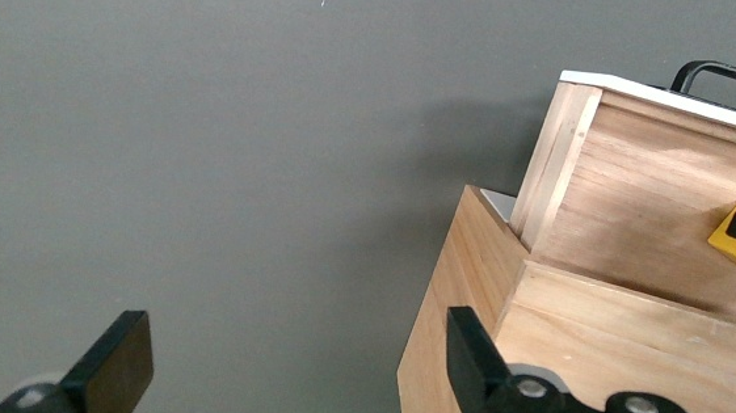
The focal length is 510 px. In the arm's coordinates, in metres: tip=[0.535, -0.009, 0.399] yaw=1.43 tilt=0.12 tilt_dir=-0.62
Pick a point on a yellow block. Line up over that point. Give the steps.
Yellow block: pixel (730, 236)
Where the gripper would land: (344, 134)
Gap right in the picture ≈ 0.323 m
Gap up in the picture ≈ -0.066 m
Picture right, in the arm's axes = (cos(yaw), sin(yaw)) = (cos(1.43), sin(1.43)) = (0.140, 0.990)
Picture up, in the arm's axes = (-sin(yaw), cos(yaw)) = (-0.990, 0.140)
Move = gap right × picture right + gap up × picture up = 0.323 × (0.140, 0.990) + (-0.066) × (-0.990, 0.140) = (0.111, 0.311) m
New position = tip + move = (0.535, -0.009) + (0.111, 0.311) = (0.646, 0.302) m
Length of the move = √(0.111² + 0.311²) = 0.330 m
Lined up before moving (within 0.02 m)? 0.330 ≥ 0.02, so no
